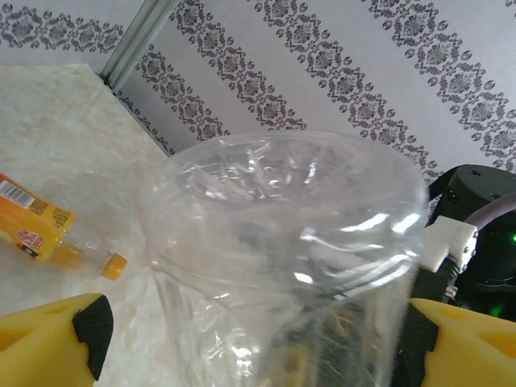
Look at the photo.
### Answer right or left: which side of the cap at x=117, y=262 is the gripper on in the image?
right

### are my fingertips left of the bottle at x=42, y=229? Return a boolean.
false

